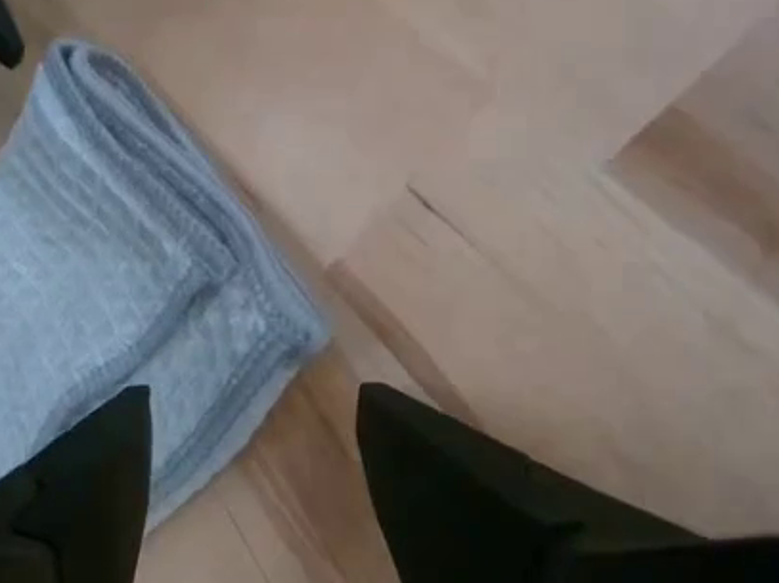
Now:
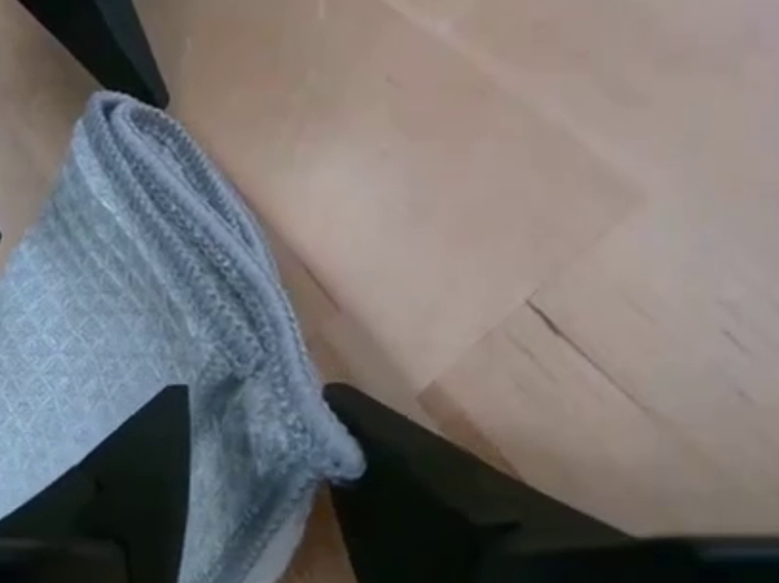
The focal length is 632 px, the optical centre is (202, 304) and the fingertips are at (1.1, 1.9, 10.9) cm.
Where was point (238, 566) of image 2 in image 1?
[209, 438]
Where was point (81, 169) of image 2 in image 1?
[45, 112]
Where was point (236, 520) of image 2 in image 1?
[212, 397]
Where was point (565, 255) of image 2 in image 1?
[433, 148]
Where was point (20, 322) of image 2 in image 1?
out of view
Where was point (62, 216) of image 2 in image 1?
[27, 156]
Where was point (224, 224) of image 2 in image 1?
[187, 157]
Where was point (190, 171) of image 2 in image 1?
[143, 110]
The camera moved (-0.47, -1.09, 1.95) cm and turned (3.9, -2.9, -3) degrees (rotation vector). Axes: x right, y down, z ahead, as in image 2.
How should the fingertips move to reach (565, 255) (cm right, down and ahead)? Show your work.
Same point in image 1: (433, 148)
Lens distortion: small
Corrected for the turn = (433, 148) rotated by (-3.9, 2.9, 3) degrees = (473, 203)
Disparity in x = 473 - 565 = -92 px
Pixels from centre = 473 - 202 = 271 px
Depth = (focal length * move right - pixels from centre * move ahead) / disparity = (632 * (-0.47) - 271 * 1.95) / (-92) = (-297.04 - 528.45) / (-92) = -825.49 / (-92) = 9.0 cm
Right of the camera = (x - centre x) * depth / focal length = (565 - 202) * 9.0 / 632 = 5.2 cm
Down from the camera = (y - centre y) * depth / focal length = (255 - 304) * 9.0 / 632 = -0.7 cm
From the fingertips = (right, down, depth) - fingertips = (5.2, -0.7, 9.0) - (1.1, 1.9, 10.9) = (4.1, -2.6, -1.9) cm
Between the fingers? no
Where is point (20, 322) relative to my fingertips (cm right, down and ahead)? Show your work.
Same point in image 1: out of view, so can't triangulate
Estimated depth: about 15.7 cm
Right of the camera = (x - centre x) * depth / focal length = (20 - 202) * 15.7 / 632 = -4.5 cm
Down from the camera = (y - centre y) * depth / focal length = (322 - 304) * 15.7 / 632 = 0.4 cm
From the fingertips = (right, down, depth) - fingertips = (-4.5, 0.4, 15.7) - (1.1, 1.9, 10.9) = (-5.6, -1.5, 4.8) cm
Between the fingers? no
